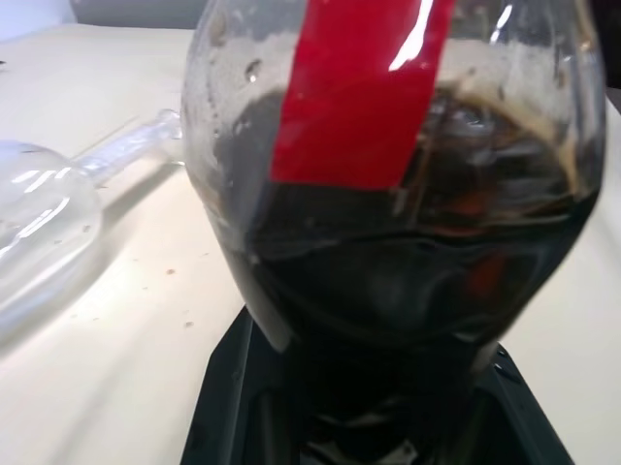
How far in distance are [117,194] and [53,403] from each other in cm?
13.7

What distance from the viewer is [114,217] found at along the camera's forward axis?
0.219 meters

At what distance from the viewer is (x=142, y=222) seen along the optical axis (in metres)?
0.214

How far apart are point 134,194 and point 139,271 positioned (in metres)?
0.072

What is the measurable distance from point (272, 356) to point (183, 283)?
4.69 inches

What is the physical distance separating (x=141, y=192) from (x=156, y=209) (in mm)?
25

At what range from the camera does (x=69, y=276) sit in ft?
0.597

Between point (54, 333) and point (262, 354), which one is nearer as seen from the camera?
point (262, 354)

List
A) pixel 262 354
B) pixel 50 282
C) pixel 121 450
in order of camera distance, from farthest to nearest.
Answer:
pixel 50 282 > pixel 121 450 > pixel 262 354

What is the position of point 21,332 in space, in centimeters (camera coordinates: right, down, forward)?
(-11.9, 4.1, 15.8)

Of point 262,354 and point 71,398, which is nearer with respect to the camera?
point 262,354

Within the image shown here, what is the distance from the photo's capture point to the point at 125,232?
8.19 inches

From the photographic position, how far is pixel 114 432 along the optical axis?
0.124 metres

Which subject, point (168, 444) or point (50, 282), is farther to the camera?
point (50, 282)

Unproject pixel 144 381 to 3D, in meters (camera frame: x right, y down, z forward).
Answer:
(-0.059, 0.053, 0.138)

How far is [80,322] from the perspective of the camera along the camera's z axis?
0.162m

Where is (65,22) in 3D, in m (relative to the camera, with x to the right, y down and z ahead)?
(-0.468, -0.412, 0.731)

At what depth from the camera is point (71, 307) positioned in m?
0.168

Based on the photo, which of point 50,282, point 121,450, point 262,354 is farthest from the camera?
point 50,282

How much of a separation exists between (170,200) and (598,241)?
0.225 metres

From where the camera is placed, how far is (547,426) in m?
0.060

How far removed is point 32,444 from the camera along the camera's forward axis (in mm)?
123

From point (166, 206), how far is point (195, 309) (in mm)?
85
